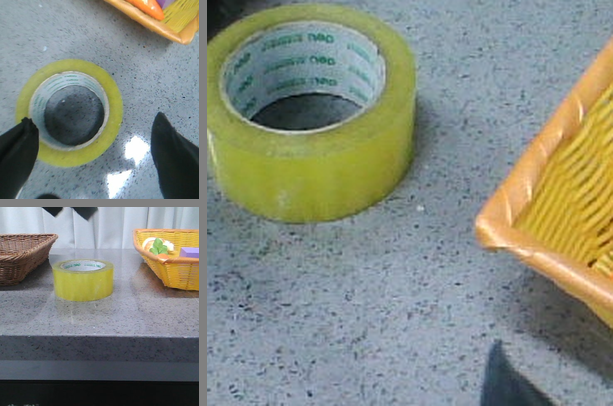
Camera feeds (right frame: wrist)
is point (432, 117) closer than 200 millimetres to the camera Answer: no
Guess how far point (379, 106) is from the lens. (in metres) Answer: Close to 0.365 metres.
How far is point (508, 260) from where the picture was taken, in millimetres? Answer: 371 millimetres, roughly.
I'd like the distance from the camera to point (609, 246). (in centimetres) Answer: 35.7 centimetres or so.
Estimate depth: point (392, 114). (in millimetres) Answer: The camera is 363 millimetres from point (392, 114).
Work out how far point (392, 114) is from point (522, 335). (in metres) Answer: Somewhere around 0.114 metres.
